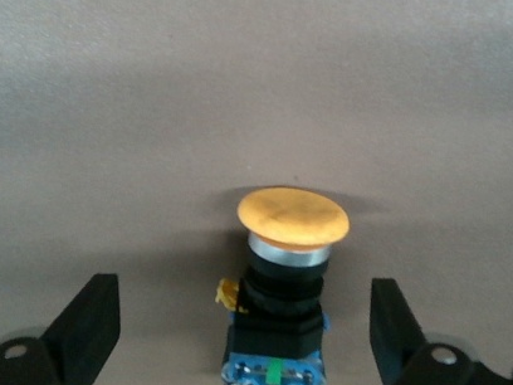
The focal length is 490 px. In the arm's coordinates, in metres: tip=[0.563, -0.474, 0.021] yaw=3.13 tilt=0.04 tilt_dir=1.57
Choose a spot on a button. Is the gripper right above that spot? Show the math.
Button: pixel (279, 302)
Where the gripper would land: (245, 306)
Error right in the image ≈ 0.012 m
Error up in the image ≈ 0.002 m
Image right, in the arm's axes = (cos(yaw), sin(yaw)) = (cos(3.13), sin(3.13)) = (-1.000, 0.012)
Image up, in the arm's axes = (-sin(yaw), cos(yaw)) = (-0.012, -1.000)
Move = error right × image right + error up × image up = 0.012 × (-1.000, 0.012) + 0.002 × (-0.012, -1.000) = (-0.012, -0.002) m
Goal = tip + move = (0.563, -0.474) + (-0.012, -0.002) = (0.551, -0.476) m
Distance to move = √((-0.012)² + (-0.002)²) = 0.012 m
Lined up (within 0.02 m)? 0.012 < 0.02, so yes
